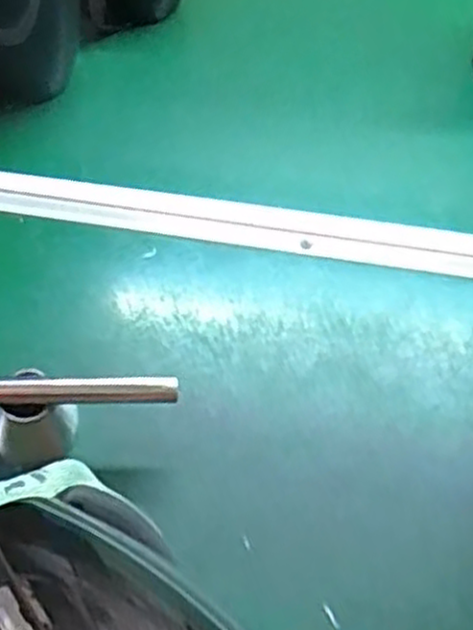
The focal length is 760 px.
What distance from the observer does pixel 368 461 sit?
22.55 inches

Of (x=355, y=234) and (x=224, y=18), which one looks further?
(x=224, y=18)

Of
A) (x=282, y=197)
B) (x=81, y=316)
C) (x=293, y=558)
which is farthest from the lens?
(x=282, y=197)

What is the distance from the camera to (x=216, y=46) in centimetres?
74.6

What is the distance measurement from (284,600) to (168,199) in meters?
0.326

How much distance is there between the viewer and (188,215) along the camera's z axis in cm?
66.2

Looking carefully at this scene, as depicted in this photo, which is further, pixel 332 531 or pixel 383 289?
pixel 383 289

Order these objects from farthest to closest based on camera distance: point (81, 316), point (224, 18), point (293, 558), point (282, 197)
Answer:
1. point (224, 18)
2. point (282, 197)
3. point (81, 316)
4. point (293, 558)

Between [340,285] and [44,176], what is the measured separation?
278mm

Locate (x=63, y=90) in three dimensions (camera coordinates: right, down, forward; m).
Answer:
(-0.169, -0.219, 0.717)

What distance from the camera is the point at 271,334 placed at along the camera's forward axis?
614 mm

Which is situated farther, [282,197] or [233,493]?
[282,197]

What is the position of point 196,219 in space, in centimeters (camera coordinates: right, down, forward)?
(-3.5, -8.4, 66.1)

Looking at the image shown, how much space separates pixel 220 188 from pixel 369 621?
1.169 ft

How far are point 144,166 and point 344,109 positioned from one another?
20.8 cm

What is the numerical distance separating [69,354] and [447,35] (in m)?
0.561

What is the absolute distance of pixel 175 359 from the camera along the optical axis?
0.594 m

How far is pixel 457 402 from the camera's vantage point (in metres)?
0.603

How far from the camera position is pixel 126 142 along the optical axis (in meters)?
0.685

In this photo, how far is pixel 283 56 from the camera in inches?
30.07

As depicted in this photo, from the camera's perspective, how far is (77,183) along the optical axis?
66.5 cm

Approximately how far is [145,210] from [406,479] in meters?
0.300

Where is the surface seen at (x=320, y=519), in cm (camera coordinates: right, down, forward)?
(5.6, 13.6, 55.0)
